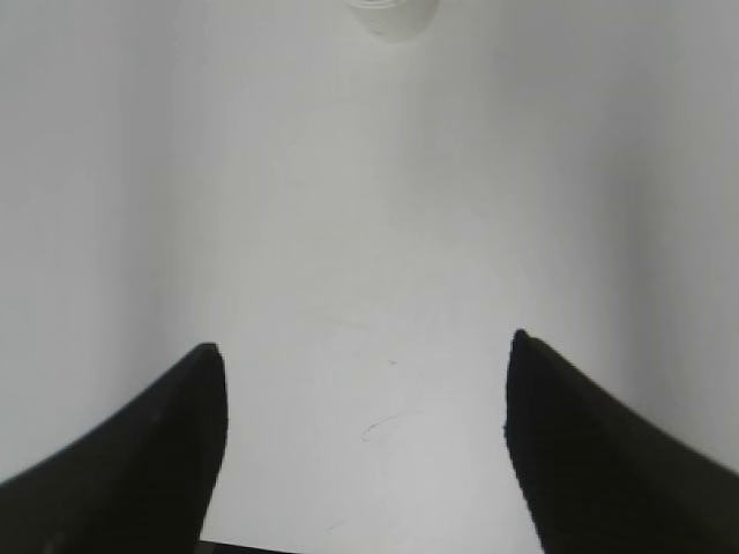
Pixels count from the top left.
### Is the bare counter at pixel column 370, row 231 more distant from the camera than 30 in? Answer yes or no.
No

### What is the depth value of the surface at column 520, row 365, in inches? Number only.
4.6

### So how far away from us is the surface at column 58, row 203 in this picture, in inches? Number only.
17.2

